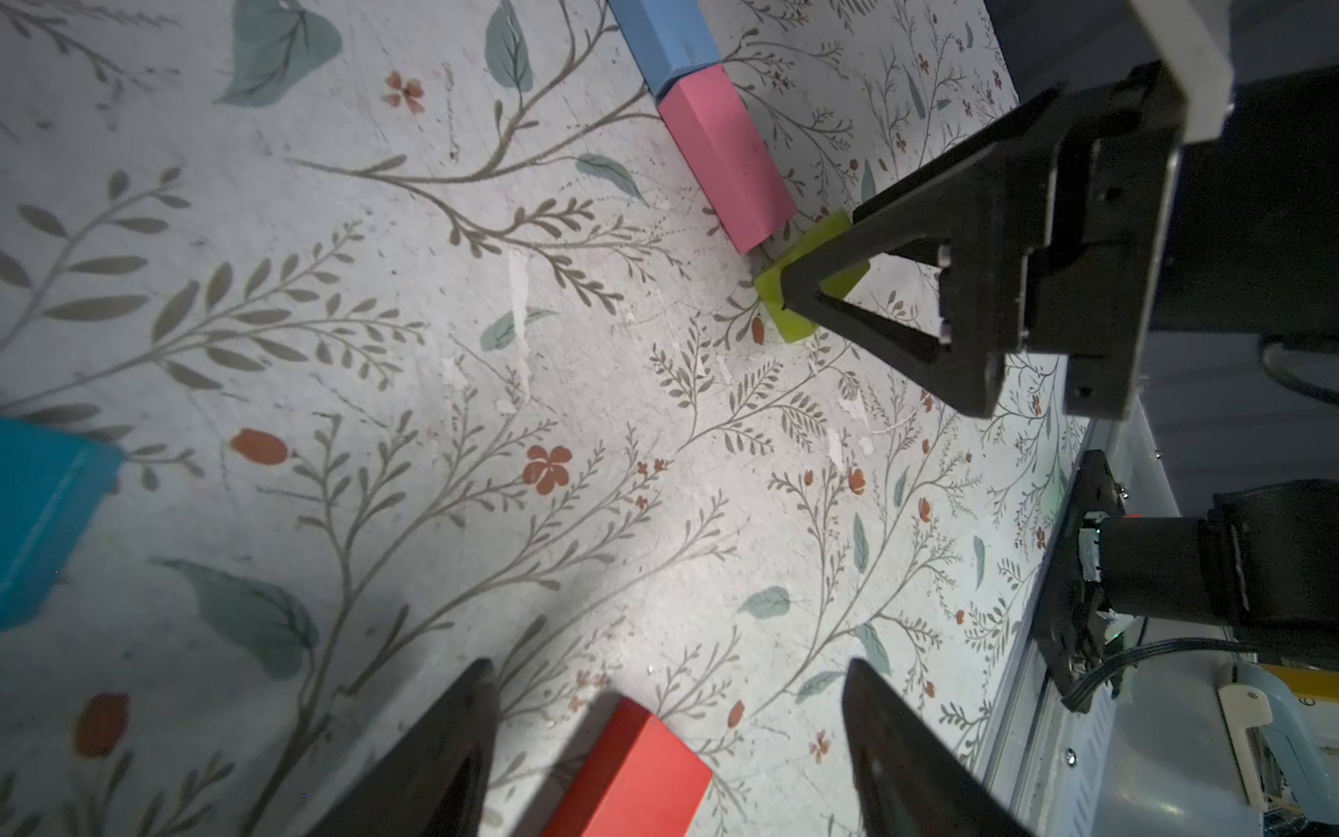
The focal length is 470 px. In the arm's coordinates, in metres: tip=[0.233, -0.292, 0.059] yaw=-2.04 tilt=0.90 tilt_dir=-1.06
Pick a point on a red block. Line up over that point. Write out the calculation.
Red block: pixel (638, 775)
Where the gripper would land: (579, 645)
Gap right in the image: about 0.011 m
Gap up in the image: about -0.028 m
Image right, in the arm's axes = (cos(yaw), sin(yaw)) = (cos(-2.04), sin(-2.04)) = (-0.452, -0.892)
Image up, in the arm's axes = (-sin(yaw), cos(yaw)) = (0.892, -0.452)
Move = gap right * image right + gap up * image up = 0.011 * (-0.452, -0.892) + (-0.028) * (0.892, -0.452) = (-0.030, 0.003) m
New position = tip + move = (0.233, -0.292) + (-0.030, 0.003) = (0.203, -0.289) m
Length of the move = sqrt((-0.030)^2 + 0.003^2) = 0.030 m
Lined up before moving (within 0.02 m)? 0.030 >= 0.02, so no
